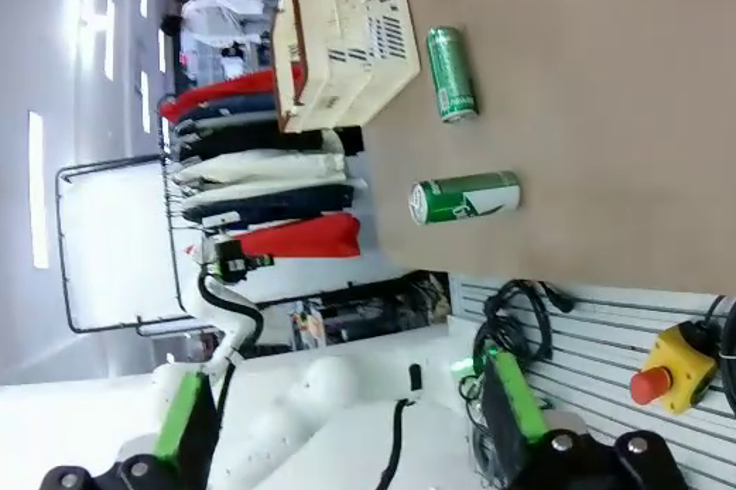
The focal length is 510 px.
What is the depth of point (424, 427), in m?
2.157
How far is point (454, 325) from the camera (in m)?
1.168
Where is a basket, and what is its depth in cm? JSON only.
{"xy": [342, 26], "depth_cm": 81.5}
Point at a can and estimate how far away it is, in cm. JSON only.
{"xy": [459, 198], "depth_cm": 58.1}
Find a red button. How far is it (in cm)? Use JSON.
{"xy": [650, 383], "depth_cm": 46.6}
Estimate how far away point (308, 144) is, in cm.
214.3
